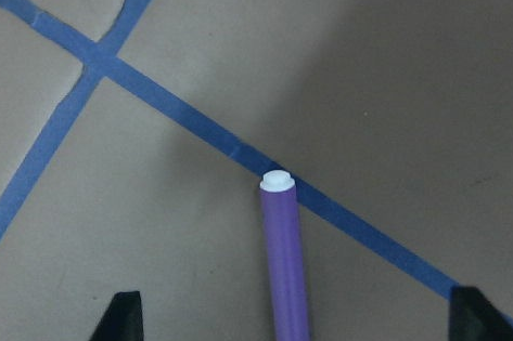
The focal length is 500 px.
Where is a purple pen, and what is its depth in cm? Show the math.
Position in the image: (278, 188)
Edges: (270, 276), (302, 272)
Size in pixels = √((302 − 270)² + (276 − 272)²) = 32 px
Physical size ≈ 1.5 cm
Distance = focal length × physical size / size in pixels = 500 × 1.5 / 32 = 23.4 cm
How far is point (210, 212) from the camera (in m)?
0.230
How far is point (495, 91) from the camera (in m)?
0.220
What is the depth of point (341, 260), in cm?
23.5
